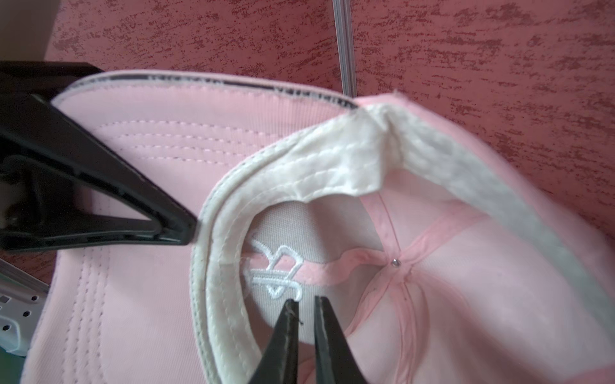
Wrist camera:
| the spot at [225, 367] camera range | 10.9cm |
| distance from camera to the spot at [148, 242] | 10.4cm |
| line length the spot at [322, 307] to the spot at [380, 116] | 6.9cm |
